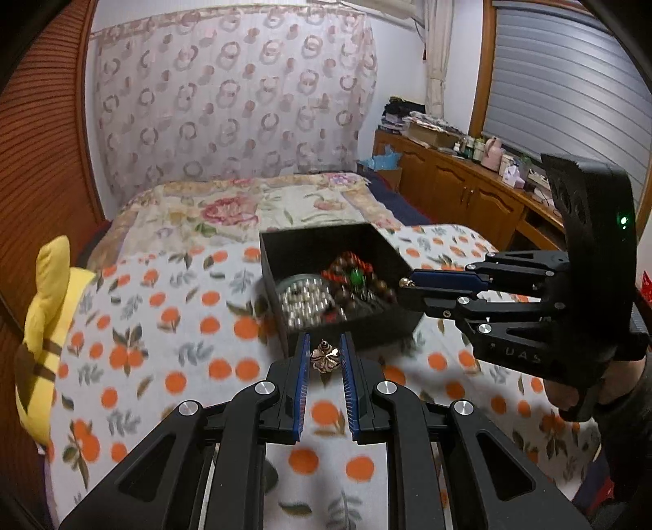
est. distance the bed at pixel (252, 212) to point (428, 266): 84.7 centimetres
z offset the bed at pixel (252, 212) from point (428, 266): 66.9 centimetres
farther one between point (324, 450) and point (157, 169): point (157, 169)
nearer the camera, point (366, 372) or point (314, 352): point (366, 372)
estimated depth of point (363, 107): 179.5 centimetres
point (186, 170) to point (314, 352) straight line: 206.8 centimetres
3D distance between point (366, 372) and point (324, 450): 10.7 centimetres
